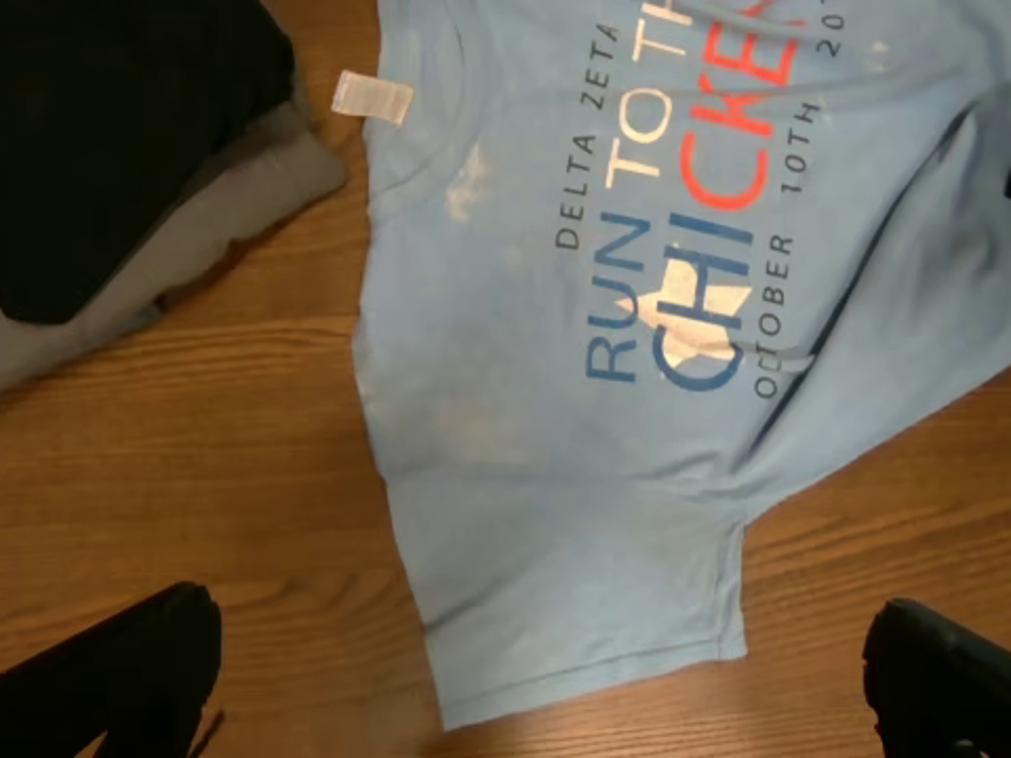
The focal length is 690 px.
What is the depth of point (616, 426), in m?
0.434
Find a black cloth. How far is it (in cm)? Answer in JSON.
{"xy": [55, 104], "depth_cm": 30.7}
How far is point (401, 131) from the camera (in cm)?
42.4
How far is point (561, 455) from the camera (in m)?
0.433
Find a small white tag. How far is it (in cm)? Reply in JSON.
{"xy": [373, 97], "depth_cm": 42.3}
